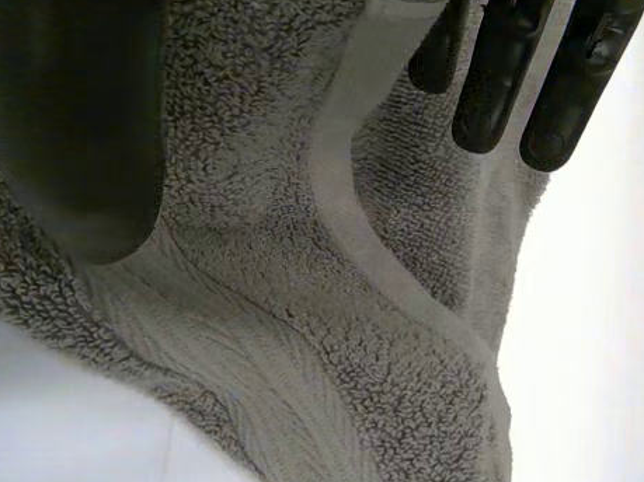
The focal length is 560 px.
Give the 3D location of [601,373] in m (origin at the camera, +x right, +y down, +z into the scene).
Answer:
(0.211, 0.100, 0.409)

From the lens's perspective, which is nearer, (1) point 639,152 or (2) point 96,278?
(2) point 96,278

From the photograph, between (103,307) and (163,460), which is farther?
(163,460)

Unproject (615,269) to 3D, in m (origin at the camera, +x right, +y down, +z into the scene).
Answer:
(0.231, 0.023, 0.423)

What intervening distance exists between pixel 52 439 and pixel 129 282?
0.049 m

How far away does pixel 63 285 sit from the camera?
0.145 meters

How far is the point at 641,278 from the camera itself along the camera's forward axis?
0.467m

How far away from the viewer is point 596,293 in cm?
40.0

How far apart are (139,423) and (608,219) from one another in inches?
14.65

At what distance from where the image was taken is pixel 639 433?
47.3cm

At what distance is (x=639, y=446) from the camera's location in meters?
0.474

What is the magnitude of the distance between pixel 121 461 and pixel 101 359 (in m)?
0.035

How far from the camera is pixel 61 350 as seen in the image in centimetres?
15.5

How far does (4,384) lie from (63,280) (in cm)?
3.3

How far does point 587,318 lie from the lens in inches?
15.31

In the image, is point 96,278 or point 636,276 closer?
point 96,278

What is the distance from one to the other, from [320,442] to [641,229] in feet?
1.320

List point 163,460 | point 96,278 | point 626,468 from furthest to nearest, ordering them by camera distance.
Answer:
1. point 626,468
2. point 163,460
3. point 96,278

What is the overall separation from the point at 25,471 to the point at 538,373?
0.283m

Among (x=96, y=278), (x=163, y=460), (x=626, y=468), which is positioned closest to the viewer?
(x=96, y=278)

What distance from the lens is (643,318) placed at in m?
0.472

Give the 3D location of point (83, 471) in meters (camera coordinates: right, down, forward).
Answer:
(-0.068, 0.066, 0.164)

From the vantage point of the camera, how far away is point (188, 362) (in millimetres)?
166
